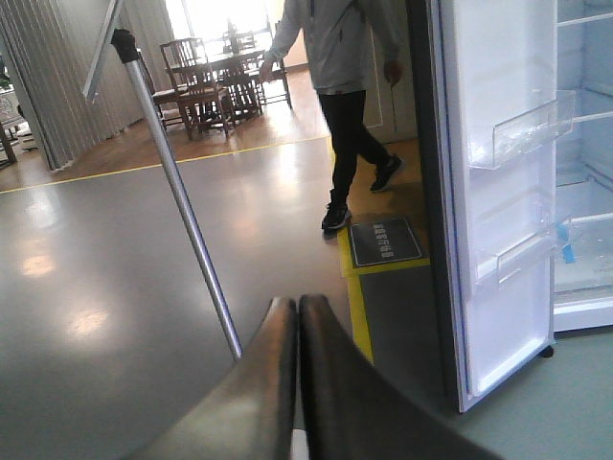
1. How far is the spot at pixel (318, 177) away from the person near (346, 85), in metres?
About 1.047 metres, straight-line.
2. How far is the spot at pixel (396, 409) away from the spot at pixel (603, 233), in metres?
About 1.477 metres, straight-line.
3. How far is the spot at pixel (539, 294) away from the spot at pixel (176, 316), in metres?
About 1.310 metres, straight-line.
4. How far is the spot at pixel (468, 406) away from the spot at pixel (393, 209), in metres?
About 1.392 metres, straight-line.
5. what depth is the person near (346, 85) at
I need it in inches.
The person near (346, 85) sits about 85.4 inches away.
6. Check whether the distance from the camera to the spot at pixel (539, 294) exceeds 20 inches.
yes
